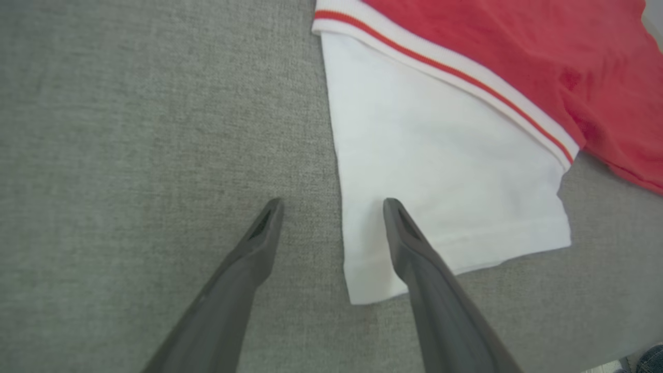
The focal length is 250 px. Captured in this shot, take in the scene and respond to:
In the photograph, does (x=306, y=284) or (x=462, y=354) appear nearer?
(x=462, y=354)

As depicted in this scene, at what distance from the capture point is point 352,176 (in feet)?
0.33

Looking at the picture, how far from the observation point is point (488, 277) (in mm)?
118

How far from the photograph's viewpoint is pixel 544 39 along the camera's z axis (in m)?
0.13

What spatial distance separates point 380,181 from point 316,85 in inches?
1.85

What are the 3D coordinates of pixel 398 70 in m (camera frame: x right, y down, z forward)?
(0.031, -0.049, 0.113)

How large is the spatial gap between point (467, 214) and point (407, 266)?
57mm

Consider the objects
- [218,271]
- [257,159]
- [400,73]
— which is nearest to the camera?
[218,271]

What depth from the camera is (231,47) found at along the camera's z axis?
9.6 cm

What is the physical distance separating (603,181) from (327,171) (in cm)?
18.2

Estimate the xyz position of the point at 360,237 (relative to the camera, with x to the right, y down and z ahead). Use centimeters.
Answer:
(1.2, 2.3, 10.0)

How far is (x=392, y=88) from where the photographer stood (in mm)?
110

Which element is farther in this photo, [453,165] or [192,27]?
[453,165]

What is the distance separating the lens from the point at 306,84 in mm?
102

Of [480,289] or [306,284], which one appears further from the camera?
[480,289]

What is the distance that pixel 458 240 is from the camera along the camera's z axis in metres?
0.11

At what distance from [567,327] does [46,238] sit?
23.7cm

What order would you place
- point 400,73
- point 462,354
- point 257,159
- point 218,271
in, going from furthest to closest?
1. point 400,73
2. point 257,159
3. point 218,271
4. point 462,354

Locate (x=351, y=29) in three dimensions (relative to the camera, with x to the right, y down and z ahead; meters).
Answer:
(0.009, -0.063, 0.106)

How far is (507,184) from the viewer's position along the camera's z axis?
0.12 m

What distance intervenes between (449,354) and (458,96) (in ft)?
0.35

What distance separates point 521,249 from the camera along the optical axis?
12.3cm

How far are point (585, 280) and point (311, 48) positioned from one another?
0.633ft
